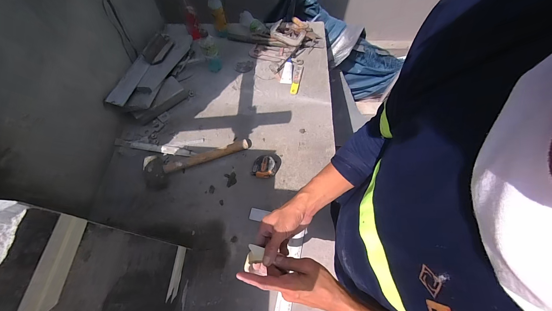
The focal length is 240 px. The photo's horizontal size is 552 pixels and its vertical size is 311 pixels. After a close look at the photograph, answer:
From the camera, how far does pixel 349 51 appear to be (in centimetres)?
128.5

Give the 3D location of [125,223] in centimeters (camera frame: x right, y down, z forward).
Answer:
(-45.1, 20.4, 71.3)

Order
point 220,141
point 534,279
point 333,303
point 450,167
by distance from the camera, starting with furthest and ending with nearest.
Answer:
1. point 220,141
2. point 333,303
3. point 450,167
4. point 534,279

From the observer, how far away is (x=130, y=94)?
80.1 centimetres

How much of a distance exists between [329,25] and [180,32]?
724 millimetres

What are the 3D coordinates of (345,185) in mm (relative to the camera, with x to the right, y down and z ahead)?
(140, 60, 477)

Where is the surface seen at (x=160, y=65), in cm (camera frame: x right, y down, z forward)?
(-45.3, -35.2, 92.6)

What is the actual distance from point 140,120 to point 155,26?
46.7cm

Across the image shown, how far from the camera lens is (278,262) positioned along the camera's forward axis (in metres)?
0.448

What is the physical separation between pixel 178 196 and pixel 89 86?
42.9 centimetres

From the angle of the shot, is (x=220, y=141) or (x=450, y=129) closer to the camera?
(x=450, y=129)

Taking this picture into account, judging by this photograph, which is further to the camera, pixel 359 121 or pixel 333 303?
pixel 359 121

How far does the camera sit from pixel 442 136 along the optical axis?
197mm

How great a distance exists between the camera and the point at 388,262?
0.934 feet

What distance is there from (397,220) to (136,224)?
2.395ft

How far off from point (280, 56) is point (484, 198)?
3.223ft

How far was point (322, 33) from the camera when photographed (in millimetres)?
1098

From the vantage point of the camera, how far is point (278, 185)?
76.9 cm

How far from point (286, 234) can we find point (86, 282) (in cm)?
30.7

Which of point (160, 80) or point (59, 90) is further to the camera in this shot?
point (160, 80)

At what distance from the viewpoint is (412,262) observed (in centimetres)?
23.8

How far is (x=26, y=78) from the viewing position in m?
0.542

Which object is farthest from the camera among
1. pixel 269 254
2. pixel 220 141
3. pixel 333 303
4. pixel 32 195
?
pixel 220 141
